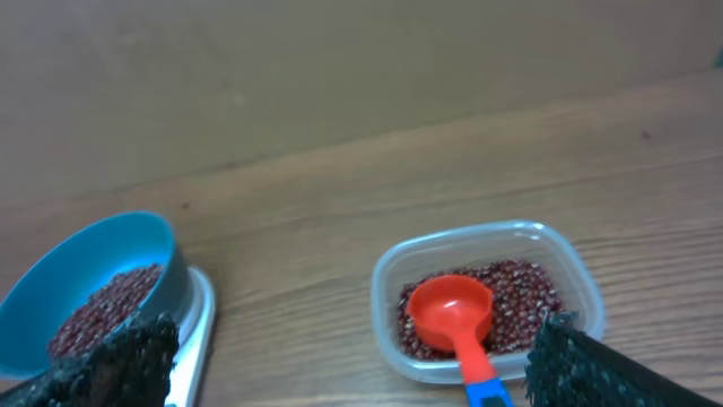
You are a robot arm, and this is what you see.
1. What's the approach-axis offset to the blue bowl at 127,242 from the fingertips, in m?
0.277 meters or so.
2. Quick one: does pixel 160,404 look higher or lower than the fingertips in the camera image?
In the camera image, pixel 160,404 appears lower than the fingertips.
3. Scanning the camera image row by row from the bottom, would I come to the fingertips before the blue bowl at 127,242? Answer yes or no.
Yes.
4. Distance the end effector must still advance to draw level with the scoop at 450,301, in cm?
Roughly 17.9 centimeters ahead of the tips.
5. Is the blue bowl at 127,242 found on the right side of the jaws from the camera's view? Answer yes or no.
no
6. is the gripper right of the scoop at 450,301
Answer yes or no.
no
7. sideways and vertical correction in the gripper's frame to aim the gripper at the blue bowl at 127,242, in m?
The gripper should go 0.260 meters to the left and 0.139 meters down.
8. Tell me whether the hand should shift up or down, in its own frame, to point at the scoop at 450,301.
For pointing at the scoop at 450,301, the required vertical shift in the end effector's frame is down.
